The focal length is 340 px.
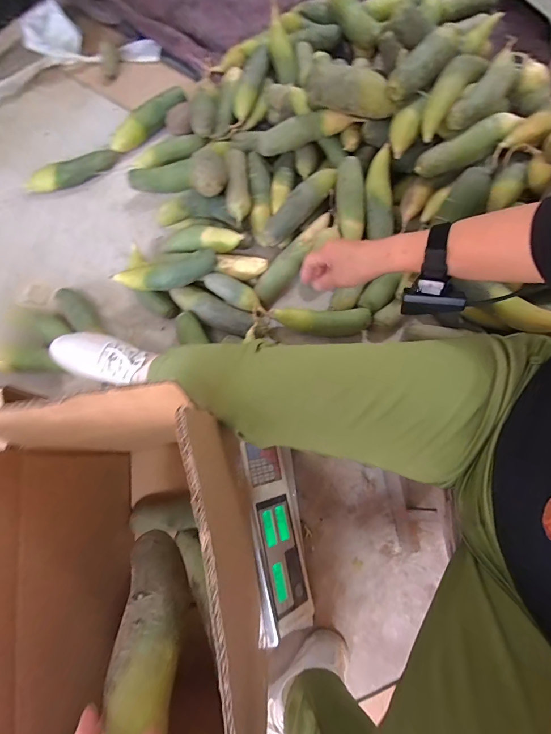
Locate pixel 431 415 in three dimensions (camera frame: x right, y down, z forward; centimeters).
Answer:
(16.4, 5.1, 35.5)

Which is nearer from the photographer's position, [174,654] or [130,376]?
[174,654]

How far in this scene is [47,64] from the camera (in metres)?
0.99

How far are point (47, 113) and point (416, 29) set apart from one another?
1.01 metres

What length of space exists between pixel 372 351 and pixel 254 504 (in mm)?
355

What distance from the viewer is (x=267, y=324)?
0.75 meters

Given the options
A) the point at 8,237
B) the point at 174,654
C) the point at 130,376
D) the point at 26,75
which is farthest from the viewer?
the point at 26,75

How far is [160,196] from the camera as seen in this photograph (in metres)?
0.85

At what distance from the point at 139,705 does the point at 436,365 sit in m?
0.39

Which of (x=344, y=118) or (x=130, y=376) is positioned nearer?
(x=130, y=376)

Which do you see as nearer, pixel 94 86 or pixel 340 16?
pixel 340 16

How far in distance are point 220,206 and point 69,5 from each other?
0.94 metres

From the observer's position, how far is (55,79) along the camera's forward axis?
100.3 centimetres

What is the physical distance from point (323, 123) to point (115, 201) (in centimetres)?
54.5

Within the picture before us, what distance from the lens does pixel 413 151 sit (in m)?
0.69

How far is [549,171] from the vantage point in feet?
1.92

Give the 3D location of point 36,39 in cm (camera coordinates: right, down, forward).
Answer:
(-67.2, -92.2, 94.6)

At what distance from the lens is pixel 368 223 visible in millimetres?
713

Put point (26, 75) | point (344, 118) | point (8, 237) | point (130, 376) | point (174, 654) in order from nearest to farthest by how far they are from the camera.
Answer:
point (174, 654)
point (130, 376)
point (344, 118)
point (8, 237)
point (26, 75)

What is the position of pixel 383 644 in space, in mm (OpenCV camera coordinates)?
(195, 501, 607)

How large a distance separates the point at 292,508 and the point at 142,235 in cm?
73.2

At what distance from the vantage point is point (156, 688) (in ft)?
0.80

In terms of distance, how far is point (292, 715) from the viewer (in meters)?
0.44
